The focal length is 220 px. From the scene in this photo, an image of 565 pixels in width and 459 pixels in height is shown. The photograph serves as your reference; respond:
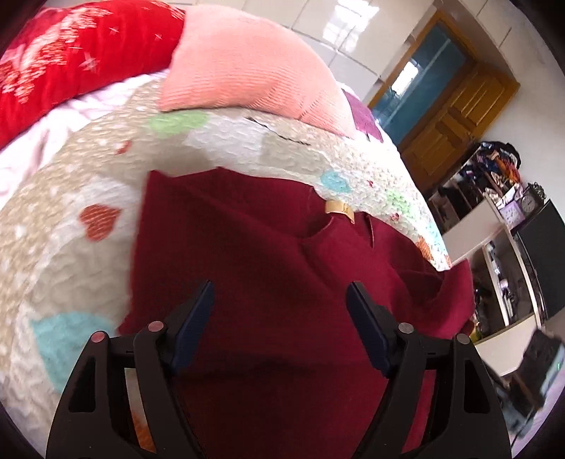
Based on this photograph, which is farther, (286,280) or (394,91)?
(394,91)

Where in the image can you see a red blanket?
[70, 53]

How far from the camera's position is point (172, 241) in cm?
15.1

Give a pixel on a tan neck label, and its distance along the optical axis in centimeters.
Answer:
(339, 208), 26.6 centimeters

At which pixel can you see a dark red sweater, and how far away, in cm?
(247, 253), 17.0 cm

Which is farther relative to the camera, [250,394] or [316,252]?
[316,252]

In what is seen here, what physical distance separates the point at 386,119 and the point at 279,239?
10.526ft

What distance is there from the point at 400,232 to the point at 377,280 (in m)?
0.16

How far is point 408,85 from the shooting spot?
6.946ft

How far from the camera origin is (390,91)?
2204mm

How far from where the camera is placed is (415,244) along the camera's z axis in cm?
30.0

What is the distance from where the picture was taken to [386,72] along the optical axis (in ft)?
5.39

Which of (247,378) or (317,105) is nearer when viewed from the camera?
(247,378)

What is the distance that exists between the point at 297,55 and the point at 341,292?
15.41 inches

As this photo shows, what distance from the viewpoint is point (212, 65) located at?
238 millimetres

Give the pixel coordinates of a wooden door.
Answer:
(456, 116)

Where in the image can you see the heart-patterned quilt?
(63, 226)

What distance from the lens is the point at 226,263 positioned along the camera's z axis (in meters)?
0.16

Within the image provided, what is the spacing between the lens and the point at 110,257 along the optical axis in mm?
137

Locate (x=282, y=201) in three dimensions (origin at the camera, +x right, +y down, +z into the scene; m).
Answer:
(0.003, -0.032, 0.230)

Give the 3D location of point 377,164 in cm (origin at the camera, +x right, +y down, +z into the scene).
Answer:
(23.3, -15.9, 46.5)

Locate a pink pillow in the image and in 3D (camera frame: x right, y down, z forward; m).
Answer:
[247, 66], at (-0.049, -0.250, 0.260)

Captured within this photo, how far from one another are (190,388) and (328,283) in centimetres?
14.0
